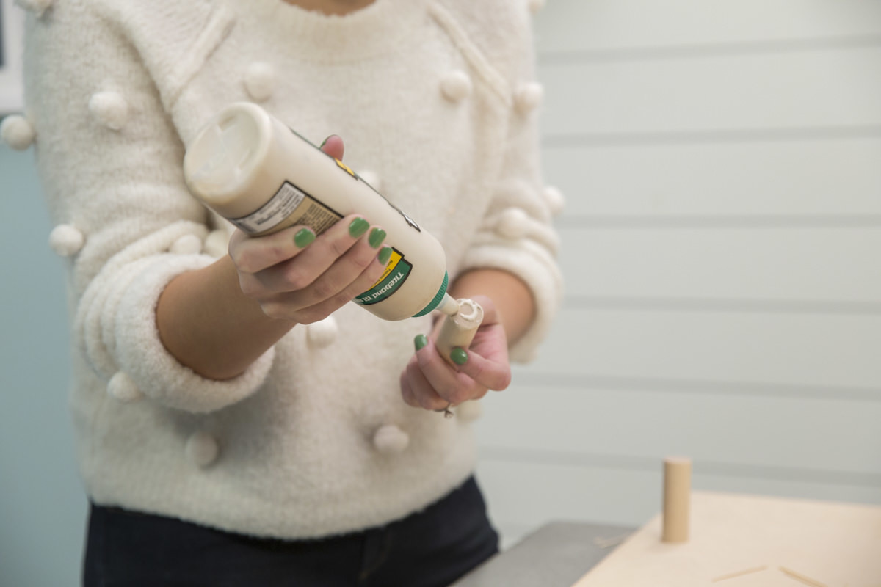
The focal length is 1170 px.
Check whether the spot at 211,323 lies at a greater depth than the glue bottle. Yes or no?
Yes

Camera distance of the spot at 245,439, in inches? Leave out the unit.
45.6

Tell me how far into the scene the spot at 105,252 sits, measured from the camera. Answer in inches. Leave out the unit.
42.2

